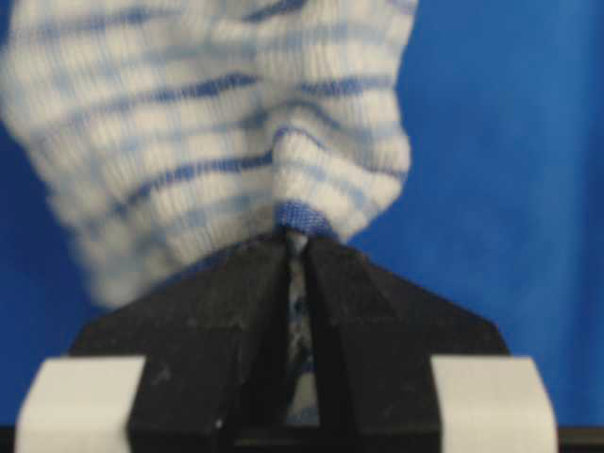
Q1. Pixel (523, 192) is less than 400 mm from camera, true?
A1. yes

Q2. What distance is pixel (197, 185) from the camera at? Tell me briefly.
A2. Relative to the camera, pixel (197, 185) sits at a depth of 149 mm.

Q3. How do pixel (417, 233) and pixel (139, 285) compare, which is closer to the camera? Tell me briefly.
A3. The nearer to the camera, of pixel (417, 233) and pixel (139, 285), is pixel (139, 285).

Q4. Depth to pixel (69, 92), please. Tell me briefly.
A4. The camera sees pixel (69, 92) at a depth of 153 mm.

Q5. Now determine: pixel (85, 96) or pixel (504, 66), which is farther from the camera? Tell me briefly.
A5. Of pixel (85, 96) and pixel (504, 66), the one sitting further away is pixel (504, 66).

